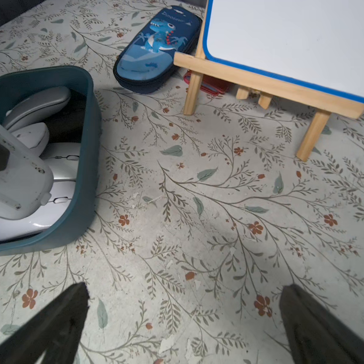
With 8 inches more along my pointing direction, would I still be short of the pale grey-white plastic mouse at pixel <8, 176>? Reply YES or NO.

NO

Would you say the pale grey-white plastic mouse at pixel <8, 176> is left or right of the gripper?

left

